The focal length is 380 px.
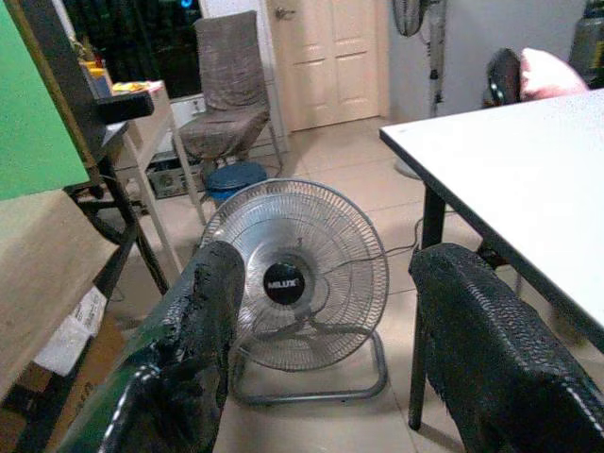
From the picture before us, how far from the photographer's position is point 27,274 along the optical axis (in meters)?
0.427

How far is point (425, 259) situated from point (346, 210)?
2.285 ft

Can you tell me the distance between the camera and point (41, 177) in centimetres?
52.4

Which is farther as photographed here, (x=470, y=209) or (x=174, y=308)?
(x=470, y=209)

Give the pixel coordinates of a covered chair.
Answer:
(230, 93)

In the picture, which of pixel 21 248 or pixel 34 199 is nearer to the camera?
pixel 21 248

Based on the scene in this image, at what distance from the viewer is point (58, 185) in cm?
53.2

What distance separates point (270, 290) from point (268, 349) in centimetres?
16.8

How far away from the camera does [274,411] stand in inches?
36.16

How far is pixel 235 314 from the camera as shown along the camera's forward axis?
0.305ft

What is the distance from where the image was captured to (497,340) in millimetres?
63

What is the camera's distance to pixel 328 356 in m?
0.855

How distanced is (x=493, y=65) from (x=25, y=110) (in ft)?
2.887

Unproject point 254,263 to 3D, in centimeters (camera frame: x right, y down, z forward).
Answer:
(-10.2, 8.7, 83.8)

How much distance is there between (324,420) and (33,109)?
81.5 cm

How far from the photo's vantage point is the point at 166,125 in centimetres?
111.9

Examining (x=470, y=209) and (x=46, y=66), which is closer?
(x=470, y=209)

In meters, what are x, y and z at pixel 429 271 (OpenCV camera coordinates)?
(0.031, 0.011, 0.091)
